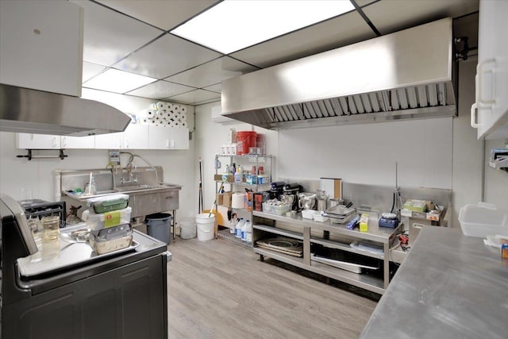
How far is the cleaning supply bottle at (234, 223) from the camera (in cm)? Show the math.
Opposite edges: (236, 213), (231, 233)
True size ≈ 37.0 cm
Size in pixels = √((236 − 231)² + (233 − 213)²) = 21 px
Focal length ≈ 250 px
Distance from the camera = focal length × true size / size in pixels = 250 × 37.0 / 21 = 440.5 cm
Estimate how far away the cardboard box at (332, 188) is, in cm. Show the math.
Opposite edges: (320, 188), (342, 188)
True size ≈ 28.6 cm
Size in pixels = 342 − 320 = 22 px
Distance from the camera = focal length × true size / size in pixels = 250 × 28.6 / 22 = 325.0 cm
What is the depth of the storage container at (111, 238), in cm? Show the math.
Opposite edges: (89, 243), (132, 235)
True size ≈ 25.1 cm
Size in pixels = √((132 − 89)² + (243 − 235)²) = 44 px
Distance from the camera = focal length × true size / size in pixels = 250 × 25.1 / 44 = 142.6 cm
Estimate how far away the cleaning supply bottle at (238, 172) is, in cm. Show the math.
Opposite edges: (238, 165), (238, 182)
True size ≈ 27.3 cm
Size in pixels = 182 − 165 = 17 px
Distance from the camera = focal length × true size / size in pixels = 250 × 27.3 / 17 = 401.5 cm
